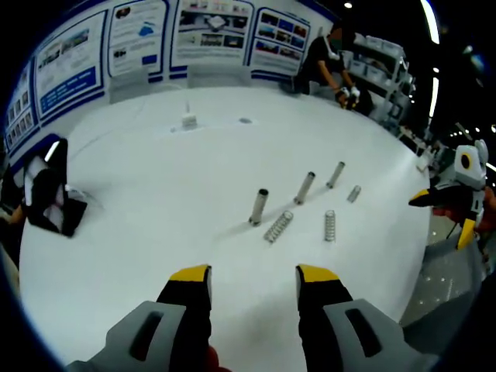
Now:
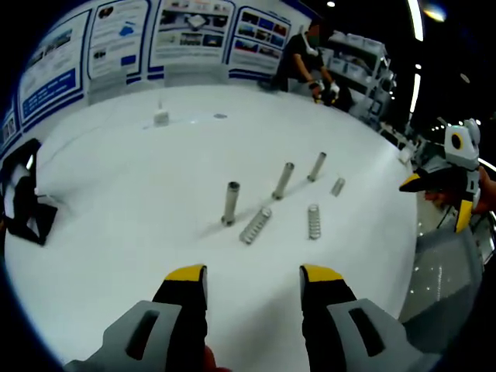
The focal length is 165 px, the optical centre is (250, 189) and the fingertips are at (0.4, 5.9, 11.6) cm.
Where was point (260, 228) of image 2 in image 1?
[282, 229]
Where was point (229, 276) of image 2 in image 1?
[252, 270]
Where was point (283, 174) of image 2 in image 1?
[304, 182]
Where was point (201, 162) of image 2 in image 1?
[229, 167]
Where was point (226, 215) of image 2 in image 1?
[254, 217]
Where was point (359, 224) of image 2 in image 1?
[371, 230]
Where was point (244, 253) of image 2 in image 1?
[267, 251]
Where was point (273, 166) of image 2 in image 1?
[295, 172]
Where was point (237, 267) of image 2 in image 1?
[260, 263]
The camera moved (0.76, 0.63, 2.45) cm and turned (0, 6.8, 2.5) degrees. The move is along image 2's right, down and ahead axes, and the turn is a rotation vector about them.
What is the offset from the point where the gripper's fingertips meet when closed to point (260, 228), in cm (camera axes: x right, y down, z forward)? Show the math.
In image 1: (282, 229)
Lens distortion: small
With the camera's turn undone = (282, 229) rotated by (0, -6.8, -2.5) degrees = (264, 227)
Parallax in x = 264 − 260 = 4 px, too small to triangulate
Depth ≈ 18.9 cm
Right of the camera = (x − centre x) × depth ÷ focal length = (260 − 250) × 18.9 ÷ 165 = 1.1 cm
Down from the camera = (y − centre y) × depth ÷ focal length = (228 − 189) × 18.9 ÷ 165 = 4.5 cm
Offset = (right, down, depth) − fingertips = (1.1, 4.5, 18.9) − (0.4, 5.9, 11.6) = (0.7, -1.4, 7.3) cm
Between the fingers? no
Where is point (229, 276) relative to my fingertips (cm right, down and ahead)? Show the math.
In image 1: (252, 270)
Lens distortion: too large to triangulate
Depth ≈ 14.3 cm
Right of the camera ≈ -2.0 cm
Down from the camera ≈ 8.4 cm
Offset = (right, down, depth) − fingertips = (-2.0, 8.4, 14.3) − (0.4, 5.9, 11.6) = (-2.4, 2.5, 2.7) cm
Between the fingers? no
